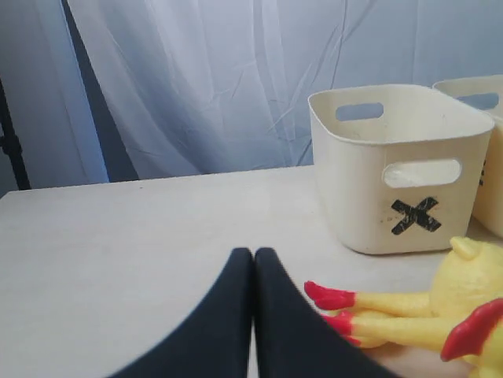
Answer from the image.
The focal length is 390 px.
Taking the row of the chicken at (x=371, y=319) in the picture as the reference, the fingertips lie above it.
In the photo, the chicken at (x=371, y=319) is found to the right of the gripper.
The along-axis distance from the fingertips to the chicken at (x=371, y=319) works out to 14.3 cm.
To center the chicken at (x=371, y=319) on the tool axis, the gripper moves 9.2 cm to the right and 14.3 cm down.
